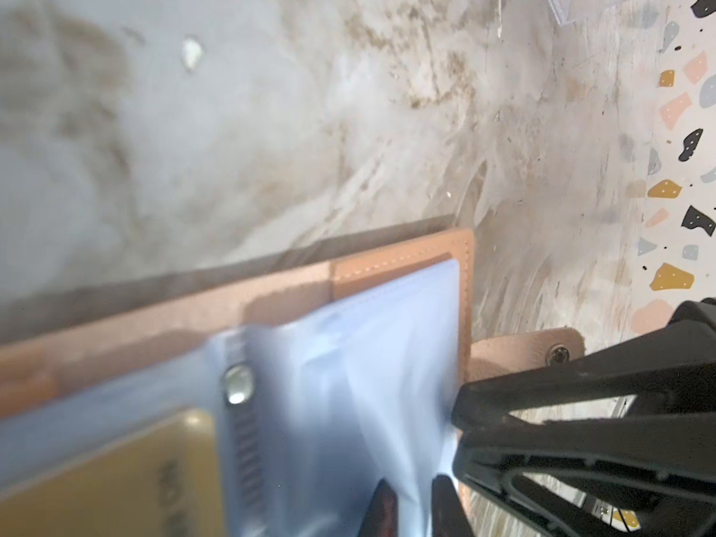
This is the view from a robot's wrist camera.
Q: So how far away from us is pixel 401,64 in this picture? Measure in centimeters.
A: The camera is 9.5 cm from pixel 401,64.
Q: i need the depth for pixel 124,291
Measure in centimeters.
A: 5.9 cm, roughly.
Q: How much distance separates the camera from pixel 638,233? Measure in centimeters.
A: It's roughly 47.3 cm from the lens.
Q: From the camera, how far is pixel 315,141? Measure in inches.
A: Approximately 3.1 in.
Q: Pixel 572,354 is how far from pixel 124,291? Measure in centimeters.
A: Around 13.1 cm, point to point.
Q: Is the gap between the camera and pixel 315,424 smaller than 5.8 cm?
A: No.
